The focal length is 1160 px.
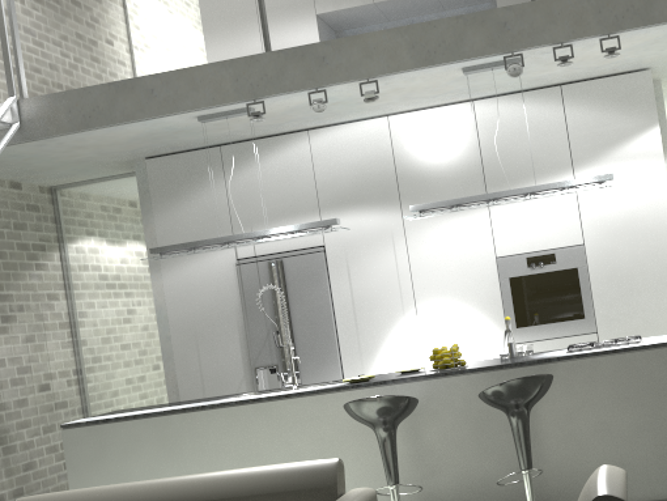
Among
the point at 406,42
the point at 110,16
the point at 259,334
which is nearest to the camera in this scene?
the point at 406,42

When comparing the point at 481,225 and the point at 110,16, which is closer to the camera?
the point at 481,225

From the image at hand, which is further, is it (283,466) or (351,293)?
(351,293)

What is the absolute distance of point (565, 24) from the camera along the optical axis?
24.9 feet

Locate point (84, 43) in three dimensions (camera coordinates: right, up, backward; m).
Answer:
(-2.51, 2.08, -12.04)

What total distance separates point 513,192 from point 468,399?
1.52 m

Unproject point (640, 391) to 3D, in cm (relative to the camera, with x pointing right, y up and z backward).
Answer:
(189, -87, -702)

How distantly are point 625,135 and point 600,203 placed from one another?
0.56 metres

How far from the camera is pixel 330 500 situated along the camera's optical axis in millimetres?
5711

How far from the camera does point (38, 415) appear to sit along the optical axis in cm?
991

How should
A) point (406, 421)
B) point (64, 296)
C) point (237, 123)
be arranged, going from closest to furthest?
point (406, 421)
point (237, 123)
point (64, 296)

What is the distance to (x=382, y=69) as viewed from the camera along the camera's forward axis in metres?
7.88

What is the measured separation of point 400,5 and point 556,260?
3.97 m

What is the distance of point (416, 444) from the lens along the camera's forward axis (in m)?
7.35

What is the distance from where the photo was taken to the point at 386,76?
7.95m

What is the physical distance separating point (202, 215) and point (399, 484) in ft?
11.8

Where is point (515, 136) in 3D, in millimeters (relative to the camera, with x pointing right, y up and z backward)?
(1444, 899, -9140)

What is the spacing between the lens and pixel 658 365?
23.0ft

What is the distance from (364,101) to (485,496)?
109 inches

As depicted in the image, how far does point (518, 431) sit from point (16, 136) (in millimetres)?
4246

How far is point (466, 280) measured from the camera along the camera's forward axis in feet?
30.2

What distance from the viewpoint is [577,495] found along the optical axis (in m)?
7.09

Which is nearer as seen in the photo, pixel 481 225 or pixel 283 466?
pixel 283 466
